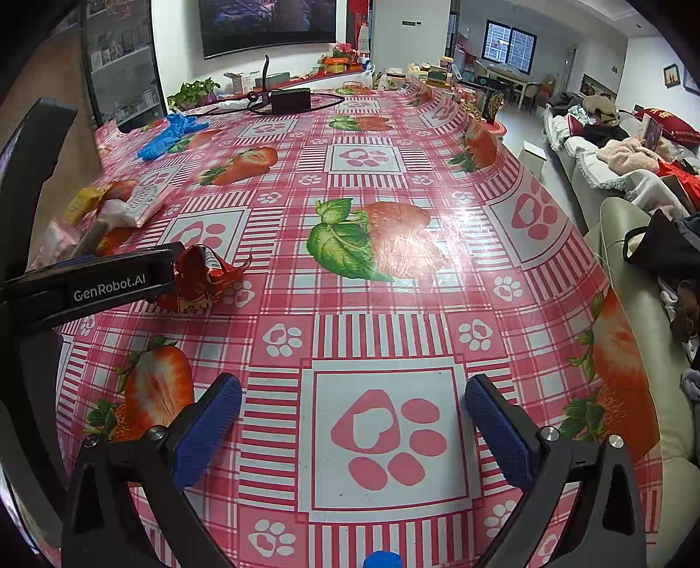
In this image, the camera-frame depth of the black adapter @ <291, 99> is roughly three hundred thirty-nine millimetres.
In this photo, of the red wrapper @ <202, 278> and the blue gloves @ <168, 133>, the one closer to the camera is the red wrapper.
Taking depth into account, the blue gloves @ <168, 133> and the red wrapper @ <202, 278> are three hundred ninety-seven millimetres apart.
